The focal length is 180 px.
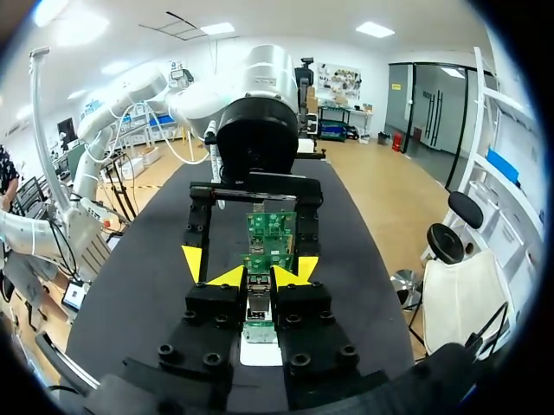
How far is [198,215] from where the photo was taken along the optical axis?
166 millimetres

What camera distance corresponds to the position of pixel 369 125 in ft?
12.521

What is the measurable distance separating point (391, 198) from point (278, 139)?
230.4 cm

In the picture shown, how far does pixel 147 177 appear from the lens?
248.9 centimetres

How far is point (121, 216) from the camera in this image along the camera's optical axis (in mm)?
747

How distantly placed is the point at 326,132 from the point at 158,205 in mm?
3725

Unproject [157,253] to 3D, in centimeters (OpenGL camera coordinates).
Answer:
(-25.6, -12.4, -36.9)

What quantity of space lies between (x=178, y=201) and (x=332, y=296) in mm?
509

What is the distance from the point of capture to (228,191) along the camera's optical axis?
175 millimetres

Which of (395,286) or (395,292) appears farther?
(395,286)

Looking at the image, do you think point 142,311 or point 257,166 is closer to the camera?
point 257,166

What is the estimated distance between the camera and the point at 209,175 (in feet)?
2.239

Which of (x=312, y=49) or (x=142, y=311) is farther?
(x=312, y=49)

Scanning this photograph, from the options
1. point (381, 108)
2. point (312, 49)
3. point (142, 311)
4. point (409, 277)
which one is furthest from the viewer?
point (381, 108)

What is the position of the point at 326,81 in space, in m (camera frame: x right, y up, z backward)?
(1.371, 2.710, -3.301)

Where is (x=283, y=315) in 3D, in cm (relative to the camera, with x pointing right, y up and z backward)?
(0.9, -5.5, -7.7)

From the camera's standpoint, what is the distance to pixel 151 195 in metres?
2.039

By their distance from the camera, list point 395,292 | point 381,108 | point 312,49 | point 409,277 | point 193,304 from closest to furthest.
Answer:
point 193,304
point 395,292
point 409,277
point 312,49
point 381,108

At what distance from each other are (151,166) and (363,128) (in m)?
4.779

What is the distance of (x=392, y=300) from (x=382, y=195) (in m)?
2.055

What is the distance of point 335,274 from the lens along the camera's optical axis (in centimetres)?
32.3

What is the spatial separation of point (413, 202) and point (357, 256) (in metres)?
2.198

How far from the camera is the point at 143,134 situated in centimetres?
374.5
